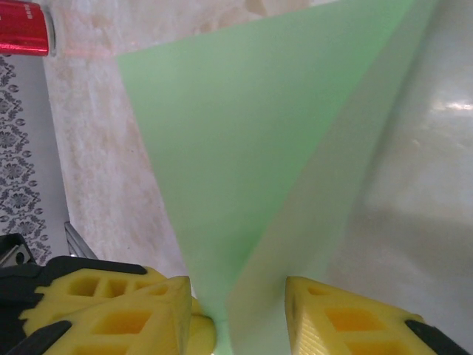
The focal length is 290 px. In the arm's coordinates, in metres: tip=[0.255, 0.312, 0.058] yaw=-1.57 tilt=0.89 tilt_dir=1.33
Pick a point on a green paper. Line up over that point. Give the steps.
Green paper: at (304, 68)
Going straight down, the gripper lands at: (311, 251)
Error right in the image ≈ -0.011 m
Error up in the image ≈ 0.070 m
Image right, in the arm's axes = (cos(yaw), sin(yaw)) = (cos(-1.57), sin(-1.57)) = (0.001, -1.000)
Image up, in the arm's axes = (-sin(yaw), cos(yaw)) = (1.000, 0.001)
Move = error right × image right + error up × image up = -0.011 × (0.001, -1.000) + 0.070 × (1.000, 0.001) = (0.070, 0.011) m
Goal = tip + move = (0.255, 0.312) + (0.070, 0.011) = (0.325, 0.323) m
Distance to move = √(0.070² + 0.011²) = 0.071 m
Lined up before the move (within 0.02 m)? 0.071 ≥ 0.02, so no
